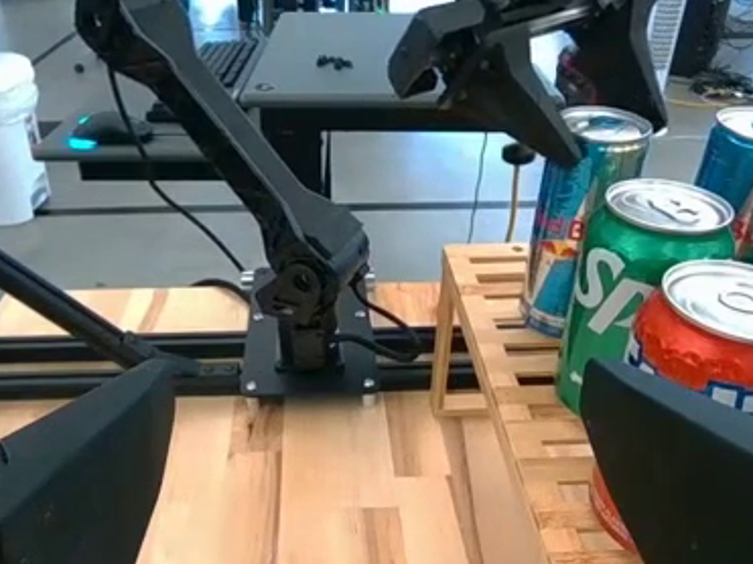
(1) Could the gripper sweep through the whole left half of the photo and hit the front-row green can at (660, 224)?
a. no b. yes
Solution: a
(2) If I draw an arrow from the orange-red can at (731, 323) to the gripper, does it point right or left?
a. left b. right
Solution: a
